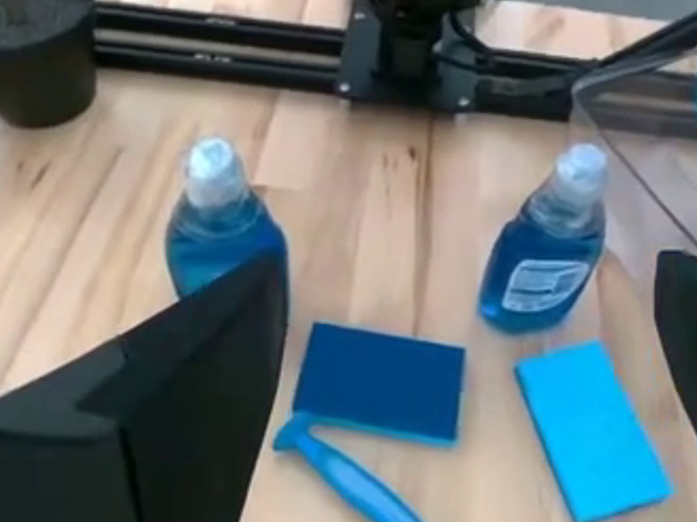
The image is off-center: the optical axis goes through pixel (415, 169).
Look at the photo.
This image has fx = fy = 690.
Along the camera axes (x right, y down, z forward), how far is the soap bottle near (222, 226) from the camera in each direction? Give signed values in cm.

[-10.6, 3.2, 38.0]

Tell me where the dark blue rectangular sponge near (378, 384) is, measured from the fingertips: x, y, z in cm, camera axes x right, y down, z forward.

[-3.3, 12.0, 33.3]

